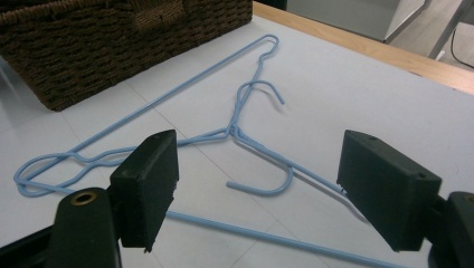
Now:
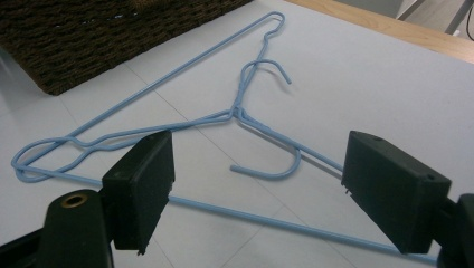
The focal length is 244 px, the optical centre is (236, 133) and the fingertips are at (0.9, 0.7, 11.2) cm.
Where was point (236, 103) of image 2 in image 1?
[232, 122]
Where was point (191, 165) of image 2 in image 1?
[189, 181]
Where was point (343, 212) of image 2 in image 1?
[333, 228]
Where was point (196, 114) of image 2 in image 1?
[194, 132]
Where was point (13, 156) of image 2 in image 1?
[16, 171]
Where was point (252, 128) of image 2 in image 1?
[247, 146]
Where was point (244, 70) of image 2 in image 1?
[240, 90]
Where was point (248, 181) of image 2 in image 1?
[243, 197]
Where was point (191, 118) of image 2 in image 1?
[189, 136]
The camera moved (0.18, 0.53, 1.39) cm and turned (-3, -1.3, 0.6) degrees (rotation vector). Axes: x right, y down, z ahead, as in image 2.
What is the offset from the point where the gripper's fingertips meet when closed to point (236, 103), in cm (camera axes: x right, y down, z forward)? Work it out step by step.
Same point in image 1: (232, 122)
Lens distortion: small
Without the rotation = (232, 122) rotated by (3, 1.3, -0.6) degrees = (237, 109)
Parallax in y = 109 - 103 = 6 px, too small to triangulate
Estimated depth: about 27.2 cm
Right of the camera = (x - centre x) * depth / focal length = (236 - 236) * 27.2 / 244 = 0.0 cm
Down from the camera = (y - centre y) * depth / focal length = (103 - 133) * 27.2 / 244 = -3.3 cm
From the fingertips = (right, down, depth) - fingertips = (0.0, -3.3, 27.2) - (0.9, 0.7, 11.2) = (-0.9, -4.0, 16.0) cm
Is that point where the fingertips would close? no
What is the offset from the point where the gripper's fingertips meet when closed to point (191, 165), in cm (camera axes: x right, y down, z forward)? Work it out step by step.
Same point in image 1: (189, 181)
Lens distortion: small
Without the rotation = (189, 181) rotated by (3, 1.3, -0.6) degrees = (196, 168)
Parallax in x = 196 - 191 = 5 px, too small to triangulate
Estimated depth: about 22.7 cm
Right of the camera = (x - centre x) * depth / focal length = (191 - 236) * 22.7 / 244 = -4.2 cm
Down from the camera = (y - centre y) * depth / focal length = (165 - 133) * 22.7 / 244 = 3.0 cm
From the fingertips = (right, down, depth) - fingertips = (-4.2, 3.0, 22.7) - (0.9, 0.7, 11.2) = (-5.1, 2.3, 11.5) cm
Is that point where the fingertips would close? no
